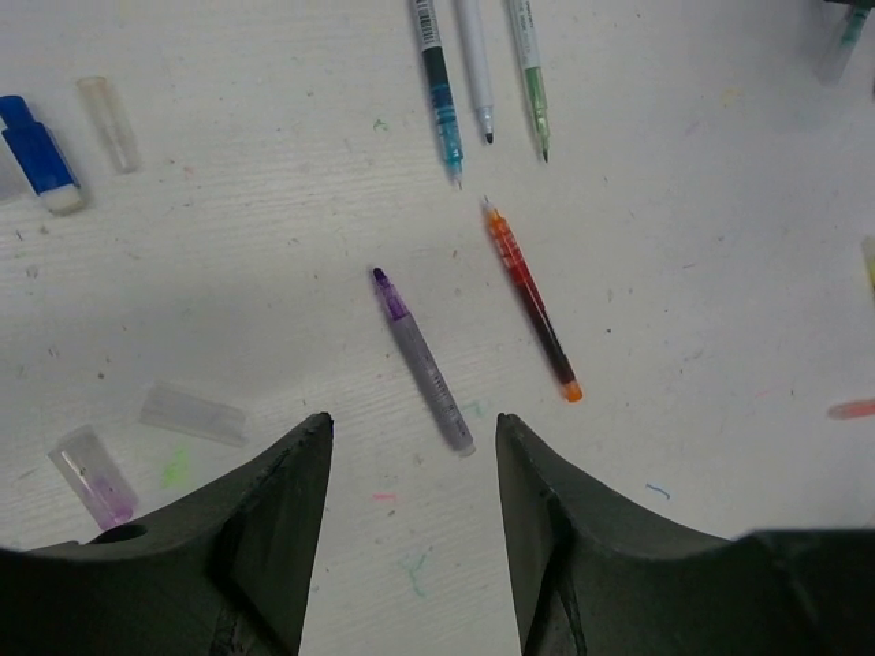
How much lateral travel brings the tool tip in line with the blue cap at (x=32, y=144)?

Left: 13.7 cm.

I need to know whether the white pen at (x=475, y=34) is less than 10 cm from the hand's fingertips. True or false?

False.

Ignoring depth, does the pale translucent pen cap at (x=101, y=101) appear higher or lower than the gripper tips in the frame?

Higher.

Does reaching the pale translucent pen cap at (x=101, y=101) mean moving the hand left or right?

Left.

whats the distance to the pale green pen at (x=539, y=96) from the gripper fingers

19.3 cm.

